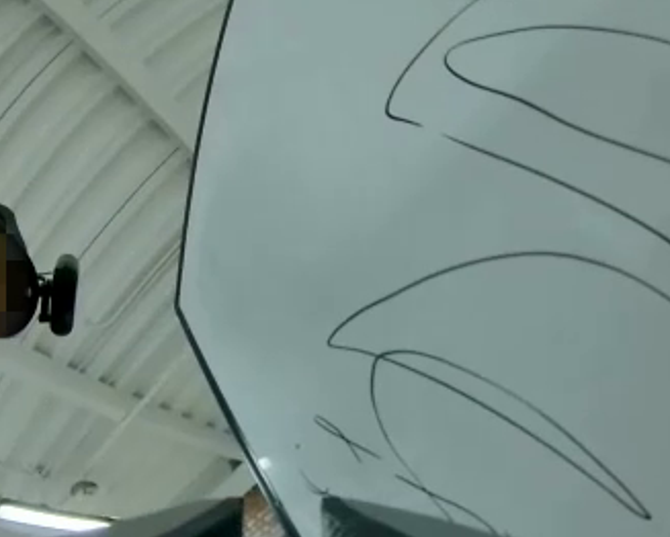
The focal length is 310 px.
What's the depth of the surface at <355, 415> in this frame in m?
roughly 0.183 m
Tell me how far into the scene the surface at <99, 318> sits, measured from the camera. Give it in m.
roughly 1.487 m
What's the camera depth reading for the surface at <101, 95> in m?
roughly 1.190 m
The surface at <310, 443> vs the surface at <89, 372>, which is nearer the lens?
the surface at <310, 443>
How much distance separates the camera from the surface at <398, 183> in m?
roughly 0.178 m
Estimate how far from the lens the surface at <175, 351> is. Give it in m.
roughly 1.882 m
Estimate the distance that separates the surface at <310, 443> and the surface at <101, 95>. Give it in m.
roughly 1.767 m
